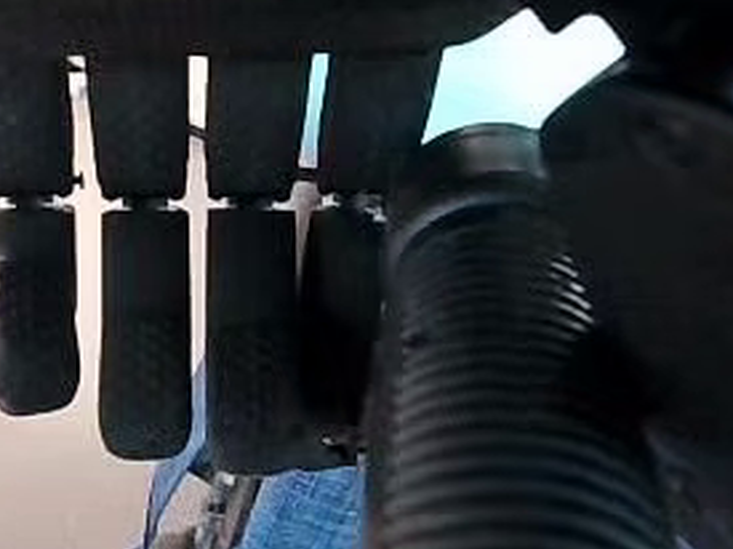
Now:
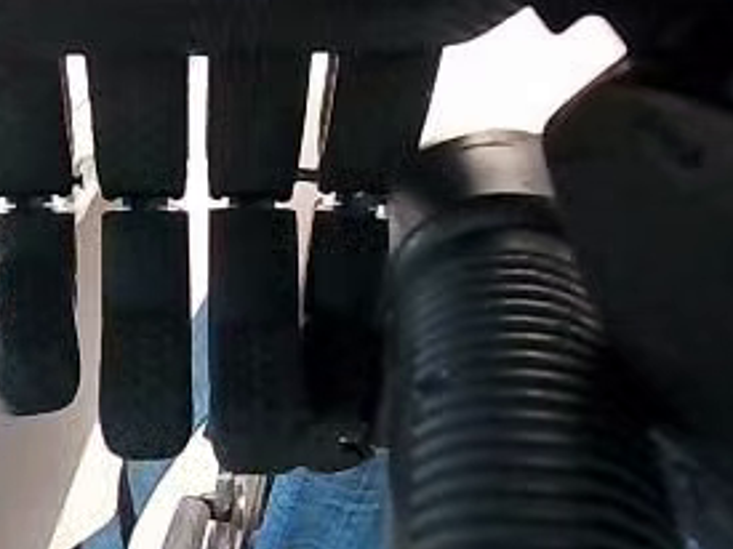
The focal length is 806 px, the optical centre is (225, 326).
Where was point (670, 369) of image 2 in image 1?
on the gripper
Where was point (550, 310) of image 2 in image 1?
on the gripper
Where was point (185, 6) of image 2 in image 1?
on the gripper
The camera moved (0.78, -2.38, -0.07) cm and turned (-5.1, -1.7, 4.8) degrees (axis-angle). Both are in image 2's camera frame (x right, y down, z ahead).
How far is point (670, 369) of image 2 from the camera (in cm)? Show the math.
In image 1: it moves with the camera, so can't triangulate
Depth ≈ 6.3 cm
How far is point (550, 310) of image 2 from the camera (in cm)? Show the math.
In image 1: it moves with the camera, so can't triangulate
Depth ≈ 6.8 cm
